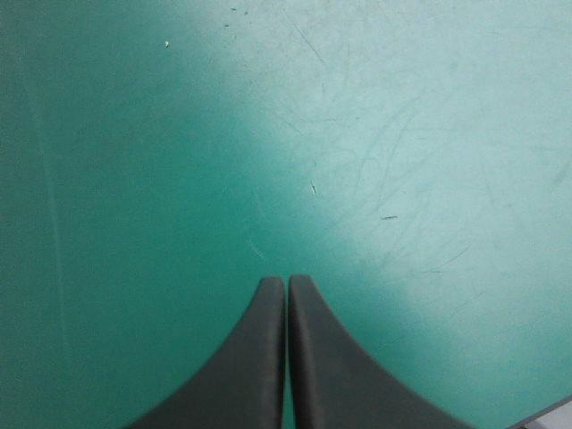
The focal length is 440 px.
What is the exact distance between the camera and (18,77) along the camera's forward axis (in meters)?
0.360

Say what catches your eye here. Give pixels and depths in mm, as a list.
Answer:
- teal-green cover (402, 133): 285 mm

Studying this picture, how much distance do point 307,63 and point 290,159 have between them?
70 millimetres

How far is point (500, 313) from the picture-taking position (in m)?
0.252

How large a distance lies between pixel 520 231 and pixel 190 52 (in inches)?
9.96

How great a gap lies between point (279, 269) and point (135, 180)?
124mm

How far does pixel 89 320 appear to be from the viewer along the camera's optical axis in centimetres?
30.3

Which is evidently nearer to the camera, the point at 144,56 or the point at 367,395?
the point at 367,395

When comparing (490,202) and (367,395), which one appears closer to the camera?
(367,395)

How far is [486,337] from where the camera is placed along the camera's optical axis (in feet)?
0.823

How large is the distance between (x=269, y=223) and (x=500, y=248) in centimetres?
13.9

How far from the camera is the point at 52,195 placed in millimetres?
331

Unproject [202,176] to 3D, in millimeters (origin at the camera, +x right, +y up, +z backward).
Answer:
(-56, 11, -308)

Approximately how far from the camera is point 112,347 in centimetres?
29.6

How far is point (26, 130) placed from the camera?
348 mm

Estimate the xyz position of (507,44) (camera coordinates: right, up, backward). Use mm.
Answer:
(142, 94, -282)

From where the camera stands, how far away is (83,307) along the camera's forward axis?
30.7 cm

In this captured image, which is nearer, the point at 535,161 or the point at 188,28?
the point at 535,161
